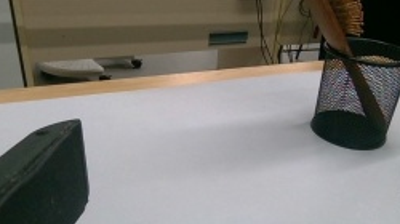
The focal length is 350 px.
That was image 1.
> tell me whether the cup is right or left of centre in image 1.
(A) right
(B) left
A
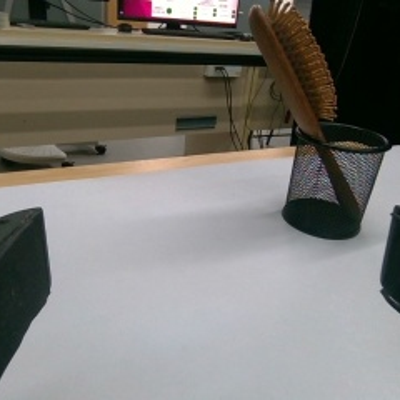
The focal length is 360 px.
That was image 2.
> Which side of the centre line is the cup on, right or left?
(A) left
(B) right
B
